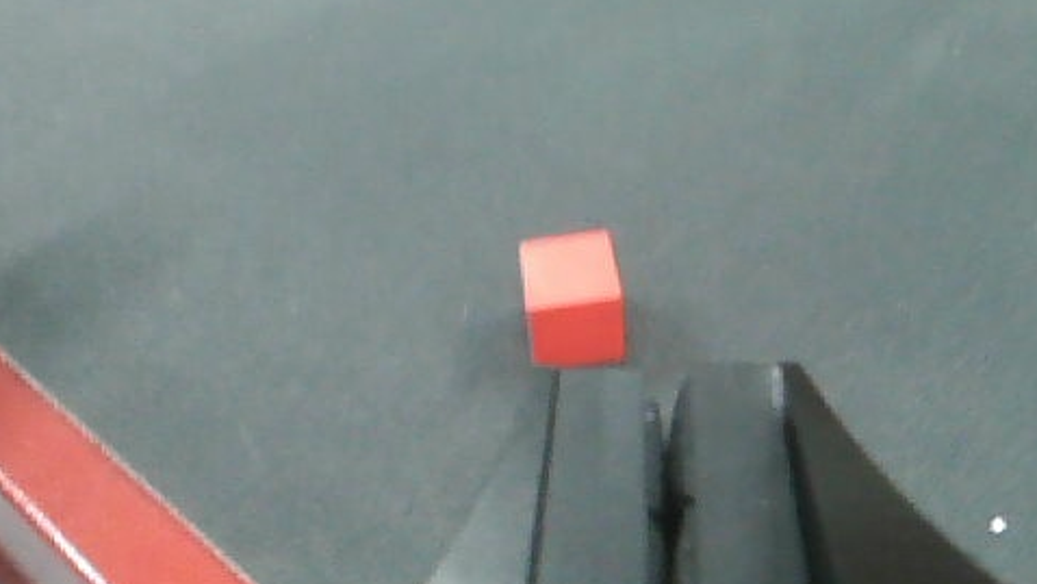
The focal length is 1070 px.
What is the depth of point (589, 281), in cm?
40.2
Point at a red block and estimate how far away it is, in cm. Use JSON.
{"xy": [573, 300], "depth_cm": 39.3}
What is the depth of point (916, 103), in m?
0.557
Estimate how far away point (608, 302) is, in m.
0.395
